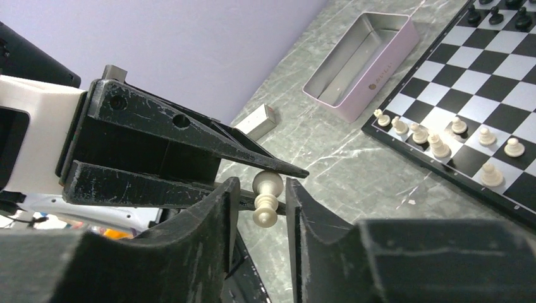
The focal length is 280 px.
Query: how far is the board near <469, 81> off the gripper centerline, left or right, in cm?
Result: Around 26.4 centimeters right.
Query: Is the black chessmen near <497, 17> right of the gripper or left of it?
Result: From what I can see, right.
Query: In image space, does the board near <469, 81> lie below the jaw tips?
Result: No.
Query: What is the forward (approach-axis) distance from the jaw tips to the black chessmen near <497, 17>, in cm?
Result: Roughly 29.4 centimeters ahead of the tips.
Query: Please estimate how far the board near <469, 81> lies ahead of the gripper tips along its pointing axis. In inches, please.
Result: About 8.6 inches, forward only.
